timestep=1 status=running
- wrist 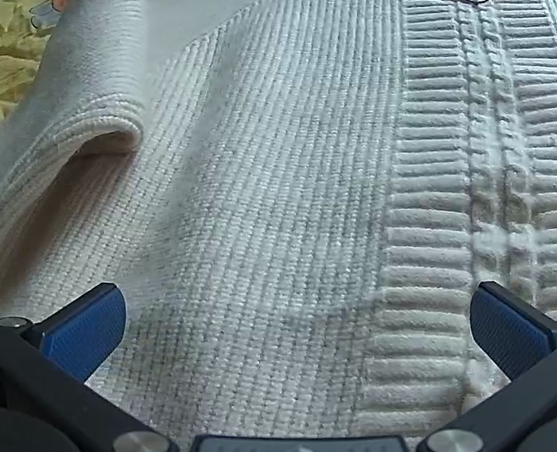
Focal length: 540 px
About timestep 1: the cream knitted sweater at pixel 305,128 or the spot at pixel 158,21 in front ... cream knitted sweater at pixel 305,128
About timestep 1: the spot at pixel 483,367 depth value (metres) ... 0.155
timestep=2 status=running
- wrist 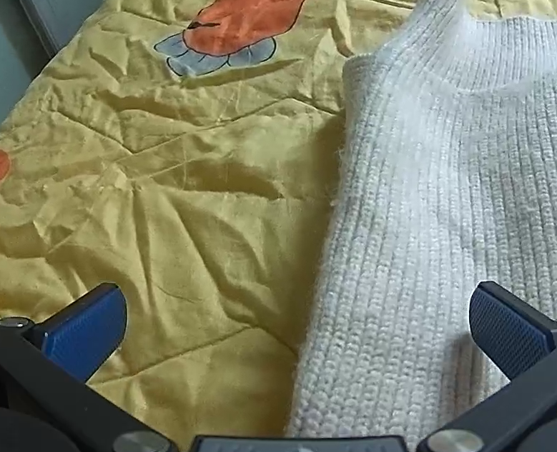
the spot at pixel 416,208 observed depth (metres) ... 0.189
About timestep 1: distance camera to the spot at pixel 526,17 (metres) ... 0.255
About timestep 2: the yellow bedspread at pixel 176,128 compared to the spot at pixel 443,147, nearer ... spot at pixel 443,147
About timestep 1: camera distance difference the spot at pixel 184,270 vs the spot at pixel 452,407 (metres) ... 0.046
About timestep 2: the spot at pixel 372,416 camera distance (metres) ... 0.134
